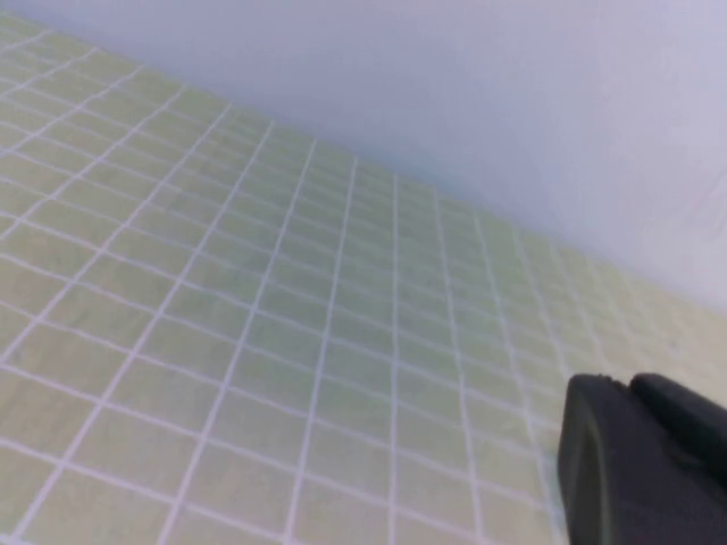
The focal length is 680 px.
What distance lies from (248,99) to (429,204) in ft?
0.742

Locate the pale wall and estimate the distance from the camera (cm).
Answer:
(511, 102), 72.4 cm

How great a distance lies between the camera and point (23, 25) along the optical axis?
0.700 m

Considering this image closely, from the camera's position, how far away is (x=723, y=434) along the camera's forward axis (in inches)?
3.65

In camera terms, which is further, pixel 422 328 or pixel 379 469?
pixel 422 328

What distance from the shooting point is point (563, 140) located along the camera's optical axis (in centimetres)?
74.0

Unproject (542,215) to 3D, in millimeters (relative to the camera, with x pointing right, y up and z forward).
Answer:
(209, 76, 783)

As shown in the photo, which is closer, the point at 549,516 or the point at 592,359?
the point at 549,516

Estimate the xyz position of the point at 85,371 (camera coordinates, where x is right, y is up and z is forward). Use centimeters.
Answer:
(-13.6, -4.5, 34.4)

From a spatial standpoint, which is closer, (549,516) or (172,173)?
(549,516)

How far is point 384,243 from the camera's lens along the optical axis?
60.5 cm

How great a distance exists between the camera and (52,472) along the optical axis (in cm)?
28.7

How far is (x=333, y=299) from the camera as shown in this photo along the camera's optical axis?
49.6cm

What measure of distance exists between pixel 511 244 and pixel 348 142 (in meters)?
0.210

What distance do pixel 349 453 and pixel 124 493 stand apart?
122 millimetres

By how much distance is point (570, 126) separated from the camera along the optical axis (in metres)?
0.732

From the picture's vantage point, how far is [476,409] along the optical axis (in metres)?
0.453

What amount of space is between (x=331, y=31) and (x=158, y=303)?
402mm
